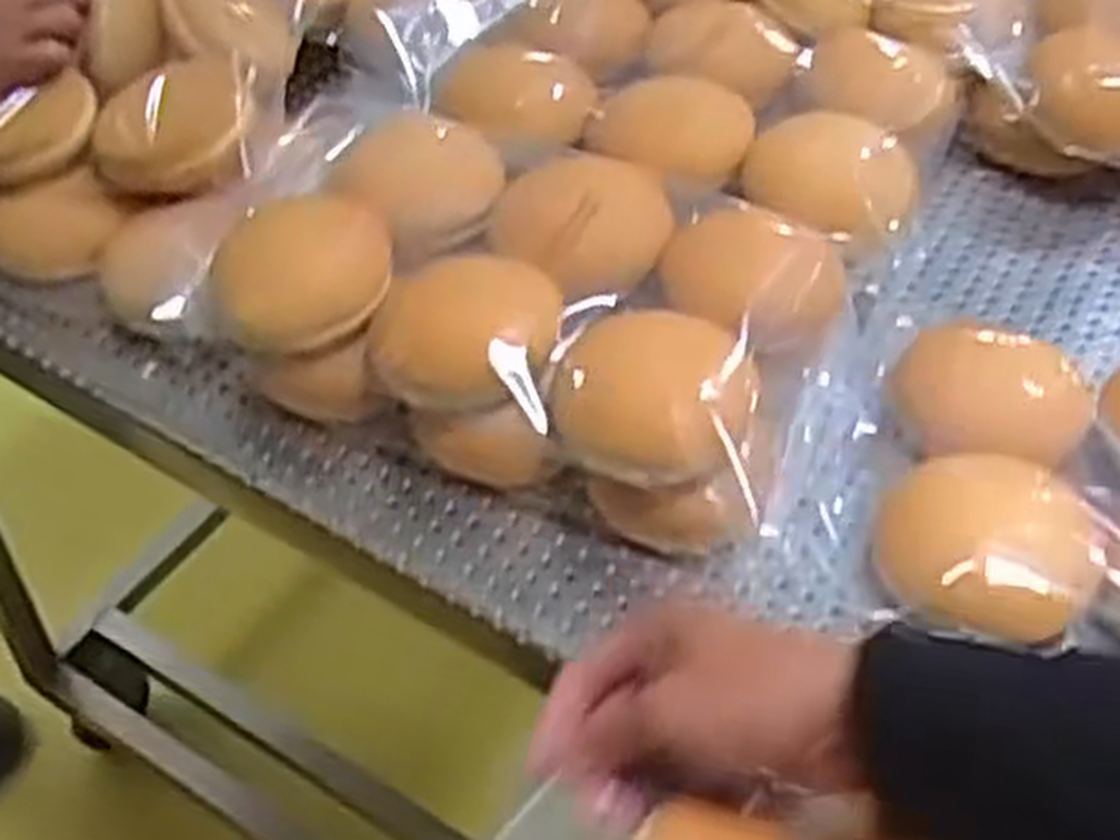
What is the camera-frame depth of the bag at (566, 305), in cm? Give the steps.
Opposite edges: (217, 246), (772, 452)
Physical span parallel to the image plane ≈ 32.8 cm
Span in pixels = √((772 − 217)² + (452 − 246)²) = 592 px
Focal length ≈ 1350 px
Distance from the camera = focal length × physical span ÷ span in pixels = 1350 × 32.8 ÷ 592 = 74.8 cm
